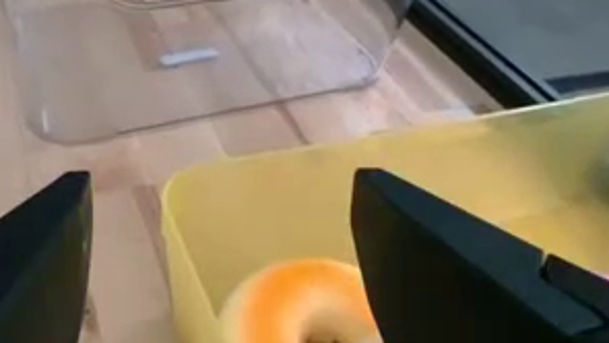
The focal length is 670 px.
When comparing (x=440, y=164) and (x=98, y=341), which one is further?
(x=440, y=164)

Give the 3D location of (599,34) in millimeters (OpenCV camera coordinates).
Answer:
(956, -460, 2383)

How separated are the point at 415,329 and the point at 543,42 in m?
2.347

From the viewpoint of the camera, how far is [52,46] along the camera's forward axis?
1.029ft

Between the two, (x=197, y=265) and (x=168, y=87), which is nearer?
(x=197, y=265)

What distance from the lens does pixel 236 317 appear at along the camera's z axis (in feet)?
0.848

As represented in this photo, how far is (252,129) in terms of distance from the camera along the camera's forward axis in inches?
15.10

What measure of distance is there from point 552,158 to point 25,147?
0.270 meters

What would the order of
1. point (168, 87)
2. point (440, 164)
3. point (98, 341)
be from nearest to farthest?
point (98, 341), point (440, 164), point (168, 87)

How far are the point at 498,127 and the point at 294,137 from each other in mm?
110

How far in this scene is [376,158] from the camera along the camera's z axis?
29.7 cm

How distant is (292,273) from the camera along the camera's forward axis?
0.906 ft

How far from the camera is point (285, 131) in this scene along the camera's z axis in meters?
0.387

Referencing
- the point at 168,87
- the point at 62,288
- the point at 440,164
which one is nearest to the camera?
the point at 62,288

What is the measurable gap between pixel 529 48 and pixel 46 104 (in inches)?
83.08

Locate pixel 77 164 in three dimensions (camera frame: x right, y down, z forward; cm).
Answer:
(-11.7, -0.3, 33.8)

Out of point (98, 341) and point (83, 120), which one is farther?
point (83, 120)

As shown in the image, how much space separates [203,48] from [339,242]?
0.126 meters

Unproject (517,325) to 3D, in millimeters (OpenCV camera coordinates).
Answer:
(20, 15, 72)

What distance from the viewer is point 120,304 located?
0.929ft

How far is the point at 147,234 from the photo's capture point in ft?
1.026

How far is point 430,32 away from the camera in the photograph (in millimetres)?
487

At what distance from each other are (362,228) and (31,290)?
0.172 ft
